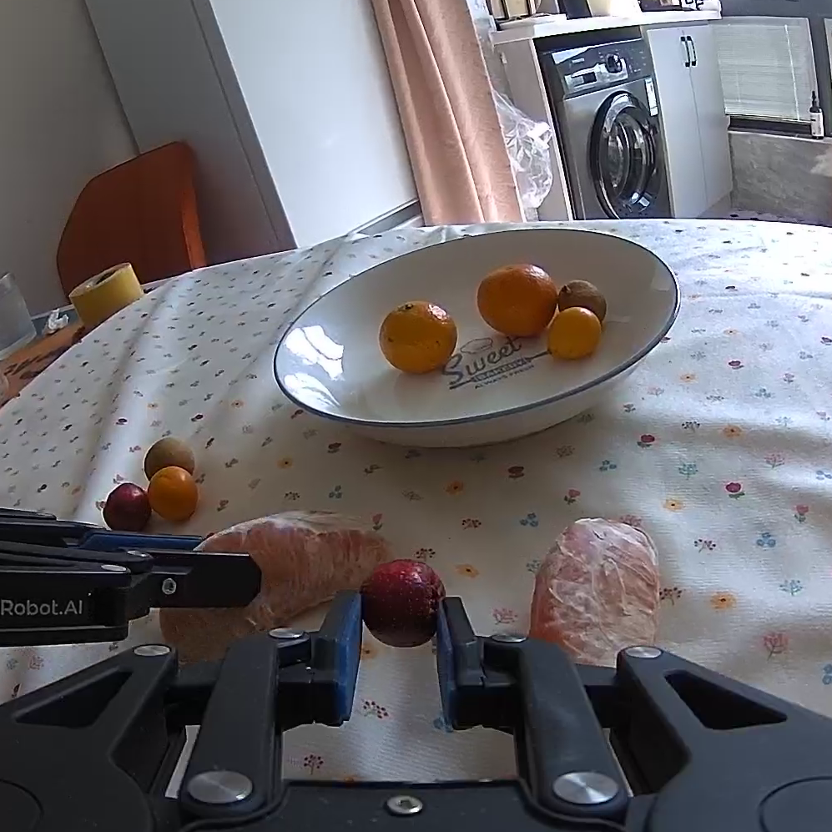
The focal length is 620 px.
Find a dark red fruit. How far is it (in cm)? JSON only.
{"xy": [401, 594], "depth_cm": 13.5}
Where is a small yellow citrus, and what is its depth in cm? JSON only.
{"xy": [573, 335], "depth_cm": 29.3}
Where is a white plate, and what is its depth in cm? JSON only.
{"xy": [499, 387], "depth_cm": 30.0}
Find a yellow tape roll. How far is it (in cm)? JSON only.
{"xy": [114, 289], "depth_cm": 61.0}
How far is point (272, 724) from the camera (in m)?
0.07
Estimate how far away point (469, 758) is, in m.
0.16
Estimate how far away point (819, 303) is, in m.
0.29
